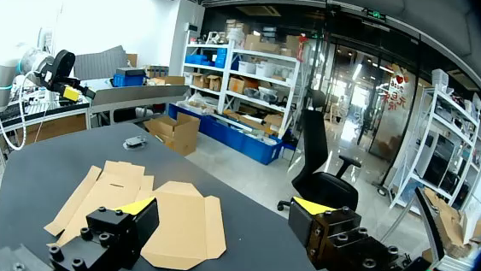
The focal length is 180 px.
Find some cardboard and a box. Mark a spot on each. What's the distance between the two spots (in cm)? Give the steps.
Cardboard: pixel (188, 237), depth: about 33.4 cm
Box: pixel (177, 133), depth: about 192.3 cm
Offset across the image: about 52.5 cm
Depth offset = 192.3 - 33.4 = 158.9 cm
Distance = sqrt(offset across the image^2 + depth offset^2) = sqrt(52.5^2 + 158.9^2) = 167.3 cm
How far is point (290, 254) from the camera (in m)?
0.322
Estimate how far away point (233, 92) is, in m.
2.835
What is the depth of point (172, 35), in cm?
312.8
